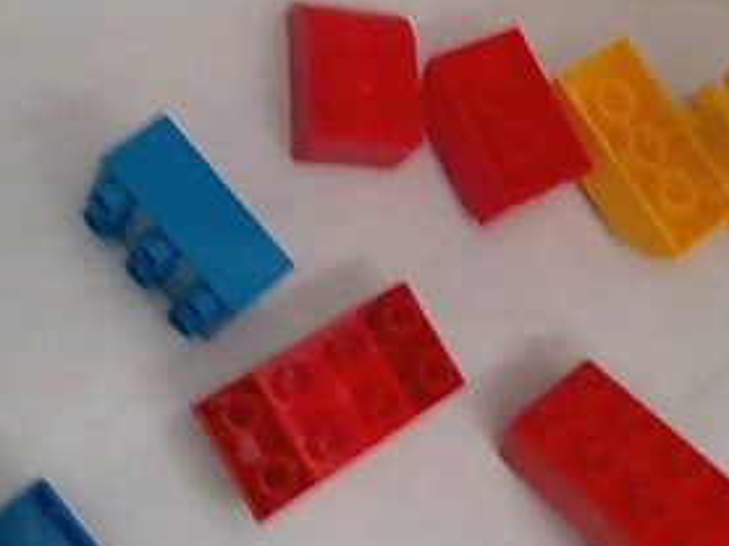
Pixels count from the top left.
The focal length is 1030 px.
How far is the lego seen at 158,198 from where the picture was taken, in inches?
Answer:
Somewhere near 9 in.
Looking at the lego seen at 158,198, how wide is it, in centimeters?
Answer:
About 3 cm.
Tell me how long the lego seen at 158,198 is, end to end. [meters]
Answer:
Roughly 0.05 m.
